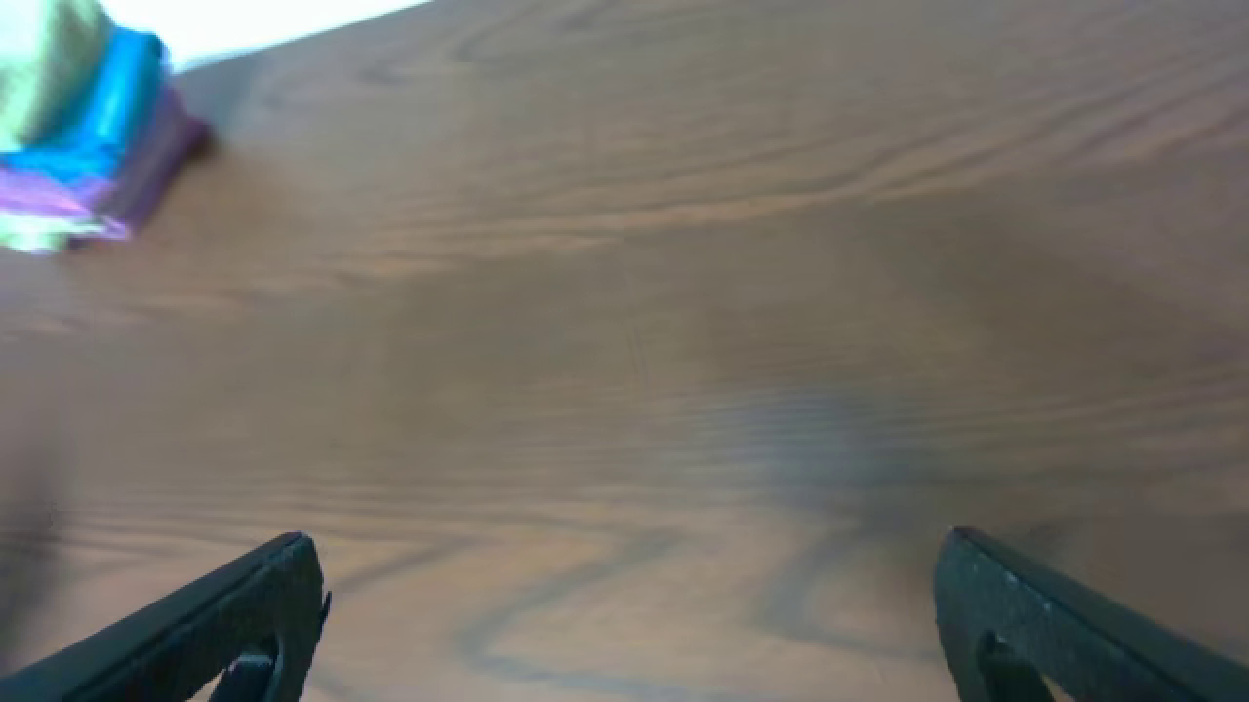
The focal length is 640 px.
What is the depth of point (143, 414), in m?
0.418
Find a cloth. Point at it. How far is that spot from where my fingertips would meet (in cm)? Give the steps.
Where the fingertips would meet: at (617, 580), depth ≈ 9.5 cm
Cloth: at (75, 155), depth ≈ 49.4 cm
Ahead = object depth - fingertip depth = 49.4 - 9.5 = 39.9 cm
Right of the fingertips ≈ -42.8 cm
Down from the fingertips ≈ -18.7 cm
Distance = √(ahead² + right² + down²) = √(39.9² + (-42.8)² + (-18.7)²) = 61.4 cm
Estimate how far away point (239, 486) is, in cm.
36.6
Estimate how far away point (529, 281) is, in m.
0.387
